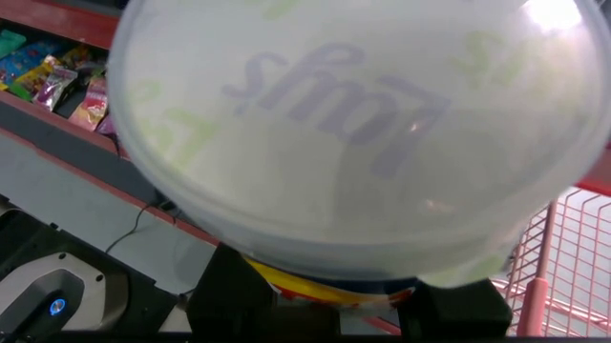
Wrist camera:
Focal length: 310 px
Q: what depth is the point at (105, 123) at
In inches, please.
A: Around 34.1 in.
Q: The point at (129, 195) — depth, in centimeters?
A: About 122.8 cm.
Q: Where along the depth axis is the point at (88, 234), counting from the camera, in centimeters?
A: The point at (88, 234) sits about 122.2 cm away.
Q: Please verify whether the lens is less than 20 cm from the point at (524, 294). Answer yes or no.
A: no
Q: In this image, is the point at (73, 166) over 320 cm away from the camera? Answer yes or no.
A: no
